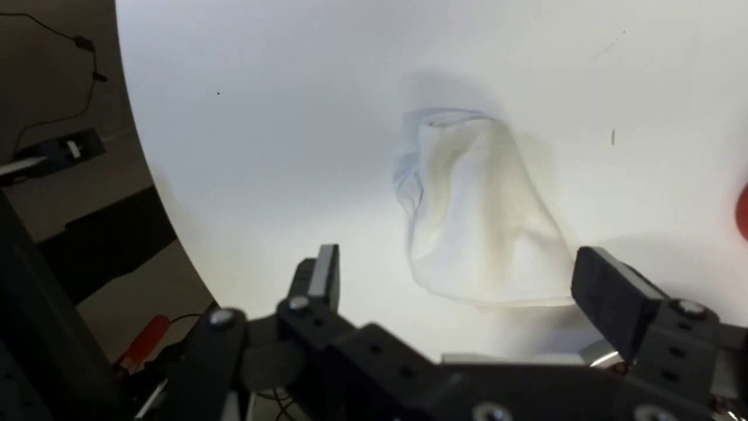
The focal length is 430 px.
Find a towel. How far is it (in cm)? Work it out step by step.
Location: (489, 256)
Endpoints: (404, 209), (545, 206)
Apparent span = √((545 − 404)² + (209 − 206)²) = 141 px
Actual span ≈ 12.5 cm
Distance = focal length × actual span ÷ apparent span = 430 × 12.5 ÷ 141 = 38.1 cm
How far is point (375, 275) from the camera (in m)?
0.402
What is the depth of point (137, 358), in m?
0.436
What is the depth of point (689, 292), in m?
0.403
